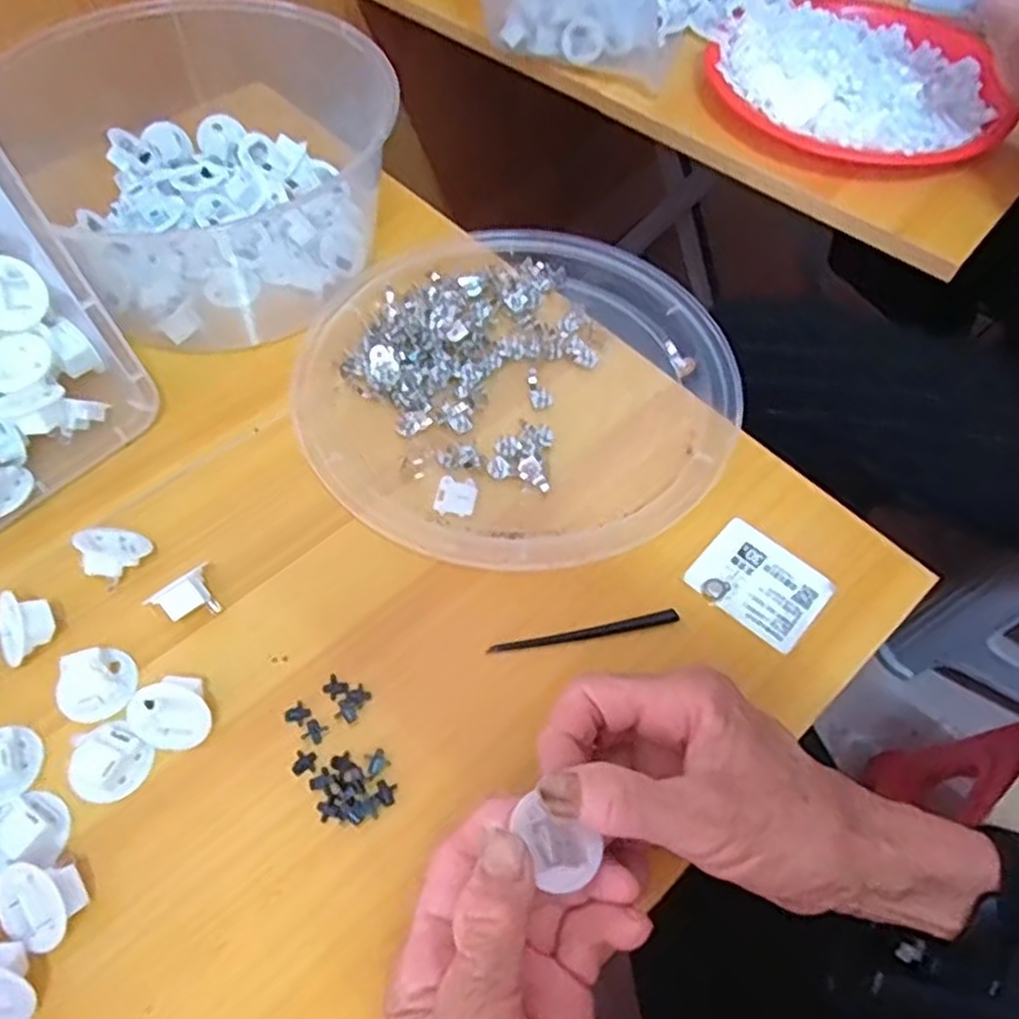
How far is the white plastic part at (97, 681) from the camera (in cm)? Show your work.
Edges: (55, 685), (138, 685)
True size across the line of sight ≈ 3.6 cm
Size in the image = 138 - 55 = 83 px
Focal length ≈ 770 px
Distance = focal length * true size / size in the image = 770 * 3.6 / 83 = 33.4 cm
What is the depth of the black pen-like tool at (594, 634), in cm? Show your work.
Edges: (487, 653), (678, 614)
True size across the line of sight ≈ 9.0 cm
Size in the image = sqrt((678 - 487)^2 + (653 - 614)^2) = 195 px
Distance = focal length * true size / size in the image = 770 * 9.0 / 195 = 35.5 cm
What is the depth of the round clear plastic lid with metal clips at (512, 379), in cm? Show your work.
Edges: (292, 422), (738, 422)
True size across the line of sight ≈ 24.5 cm
Size in the image = 738 - 292 = 446 px
Distance = focal length * true size / size in the image = 770 * 24.5 / 446 = 42.3 cm
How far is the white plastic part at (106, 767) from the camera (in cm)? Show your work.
Edges: (69, 762), (154, 762)
True size across the line of sight ≈ 3.4 cm
Size in the image = 154 - 69 = 85 px
Distance = focal length * true size / size in the image = 770 * 3.4 / 85 = 30.8 cm
